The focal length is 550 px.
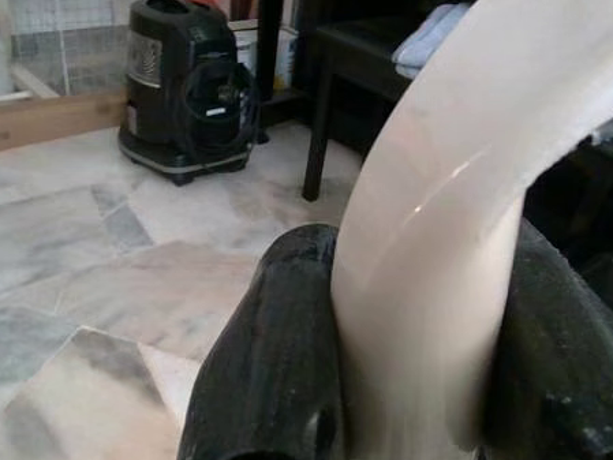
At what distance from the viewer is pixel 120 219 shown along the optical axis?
50.92 inches

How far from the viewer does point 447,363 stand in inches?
2.43

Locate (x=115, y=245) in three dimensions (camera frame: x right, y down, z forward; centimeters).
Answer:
(-41.7, 3.3, 121.5)

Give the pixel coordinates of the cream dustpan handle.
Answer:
[453, 206]

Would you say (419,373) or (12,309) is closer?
(419,373)

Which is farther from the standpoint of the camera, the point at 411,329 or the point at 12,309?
the point at 12,309

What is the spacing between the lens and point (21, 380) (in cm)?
91.3

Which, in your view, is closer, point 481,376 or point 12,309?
point 481,376

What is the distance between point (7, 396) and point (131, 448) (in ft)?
0.744

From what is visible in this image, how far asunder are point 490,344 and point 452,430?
14mm

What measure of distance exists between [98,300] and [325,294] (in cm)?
109.4

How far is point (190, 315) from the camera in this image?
3.538 feet

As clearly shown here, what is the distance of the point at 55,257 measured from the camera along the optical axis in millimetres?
1158

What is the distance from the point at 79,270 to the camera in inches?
44.77

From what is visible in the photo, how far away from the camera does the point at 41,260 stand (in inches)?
45.21

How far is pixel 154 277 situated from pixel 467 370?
113.9cm

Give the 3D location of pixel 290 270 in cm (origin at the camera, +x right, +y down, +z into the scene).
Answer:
(-0.2, 0.5, 7.1)

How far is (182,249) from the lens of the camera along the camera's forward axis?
1238 millimetres
